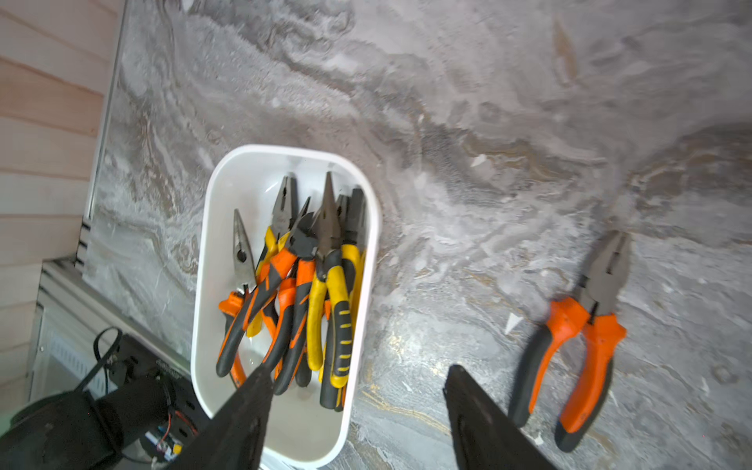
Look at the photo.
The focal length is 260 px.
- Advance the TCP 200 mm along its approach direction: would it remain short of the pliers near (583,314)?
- No.
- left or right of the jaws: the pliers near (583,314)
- Right.
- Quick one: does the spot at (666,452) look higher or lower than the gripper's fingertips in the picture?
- Lower.
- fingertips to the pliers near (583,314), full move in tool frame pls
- Right by 165 mm, down by 51 mm, forward by 89 mm.
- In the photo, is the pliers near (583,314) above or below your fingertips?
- Above.
